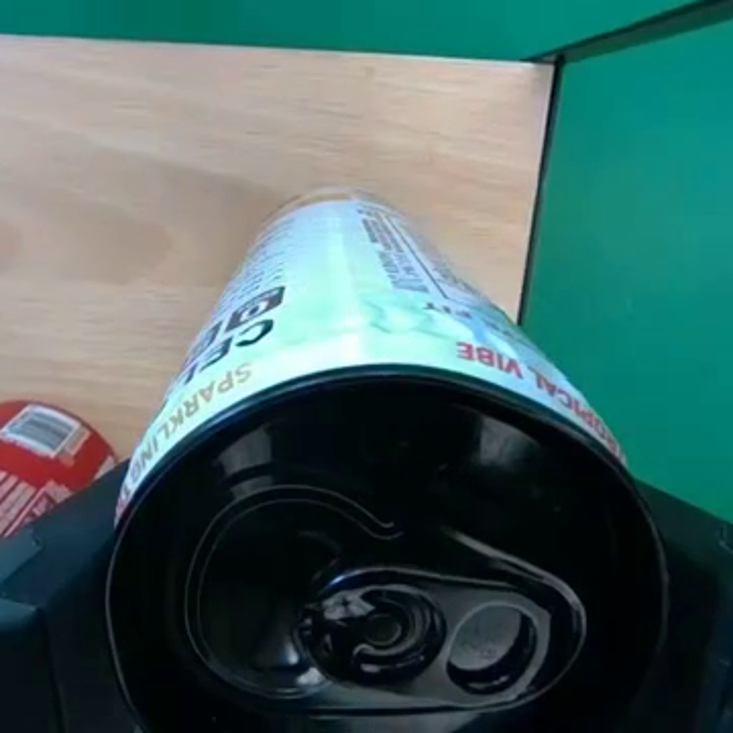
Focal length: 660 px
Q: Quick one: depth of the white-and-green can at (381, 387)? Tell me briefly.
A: Roughly 5.8 centimetres from the viewpoint.
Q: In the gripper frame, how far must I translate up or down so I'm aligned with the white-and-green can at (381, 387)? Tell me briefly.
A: Around 3.3 centimetres up, I think.
